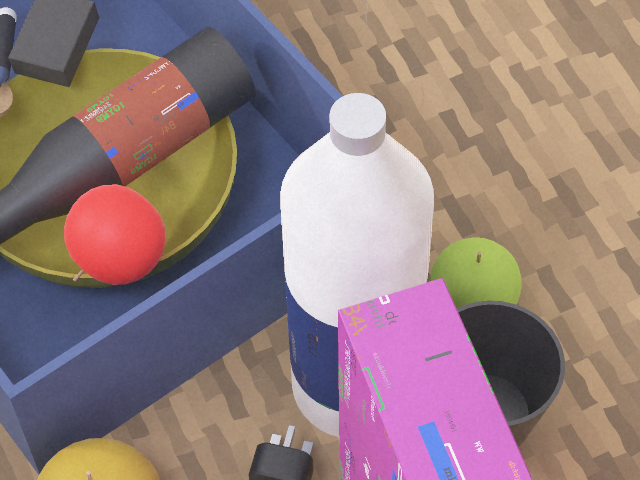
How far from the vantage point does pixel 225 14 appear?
1.20 meters

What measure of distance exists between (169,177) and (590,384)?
1.123ft

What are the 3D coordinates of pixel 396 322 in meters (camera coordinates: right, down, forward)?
(0.039, 0.042, 0.838)

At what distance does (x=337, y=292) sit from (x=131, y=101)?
0.824 ft

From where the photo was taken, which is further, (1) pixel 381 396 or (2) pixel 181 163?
(2) pixel 181 163

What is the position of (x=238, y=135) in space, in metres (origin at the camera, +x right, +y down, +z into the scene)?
(-0.062, -0.079, 1.247)

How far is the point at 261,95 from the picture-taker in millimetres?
1233

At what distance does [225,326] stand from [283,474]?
0.380 feet

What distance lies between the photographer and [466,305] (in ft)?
3.55

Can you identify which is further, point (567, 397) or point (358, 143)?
point (567, 397)

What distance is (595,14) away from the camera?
130.8 cm

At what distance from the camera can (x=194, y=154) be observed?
121.6 centimetres

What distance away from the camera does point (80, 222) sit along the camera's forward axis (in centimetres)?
106.4

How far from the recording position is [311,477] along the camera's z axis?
1091mm

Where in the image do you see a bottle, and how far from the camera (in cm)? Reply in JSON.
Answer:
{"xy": [348, 240], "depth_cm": 91.2}

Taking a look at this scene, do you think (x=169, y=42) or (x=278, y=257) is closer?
(x=278, y=257)

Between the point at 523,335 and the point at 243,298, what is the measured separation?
0.19m

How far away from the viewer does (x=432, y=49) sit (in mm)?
1291
